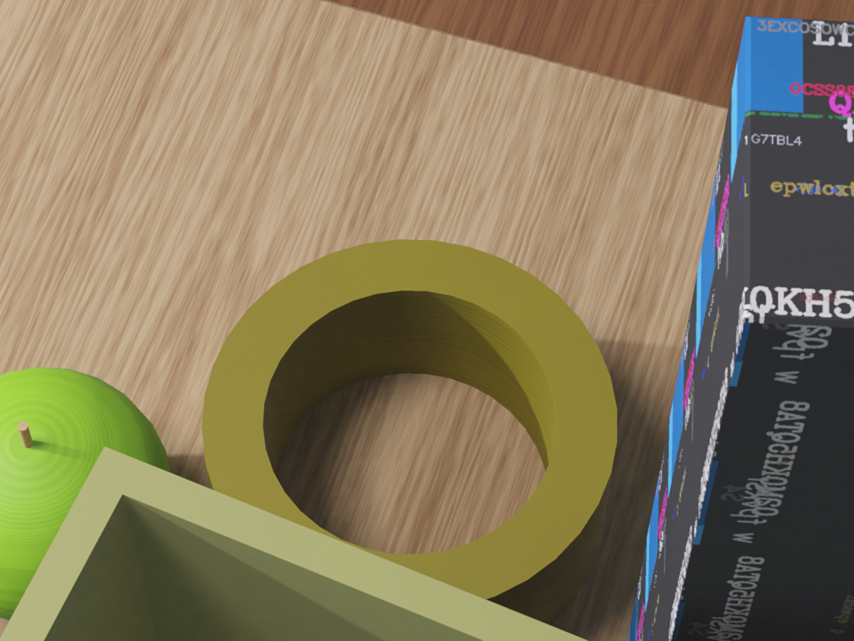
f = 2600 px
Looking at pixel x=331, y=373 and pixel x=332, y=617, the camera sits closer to pixel x=332, y=617.
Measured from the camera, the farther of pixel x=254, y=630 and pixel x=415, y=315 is pixel x=415, y=315.
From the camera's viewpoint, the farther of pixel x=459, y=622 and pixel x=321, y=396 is pixel x=321, y=396.
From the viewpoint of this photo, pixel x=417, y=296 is 69.4 cm away.
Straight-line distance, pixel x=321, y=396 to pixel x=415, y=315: 4.1 cm.
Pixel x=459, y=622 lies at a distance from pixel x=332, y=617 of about 3.5 cm.
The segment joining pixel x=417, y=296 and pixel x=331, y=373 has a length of 4.0 cm.
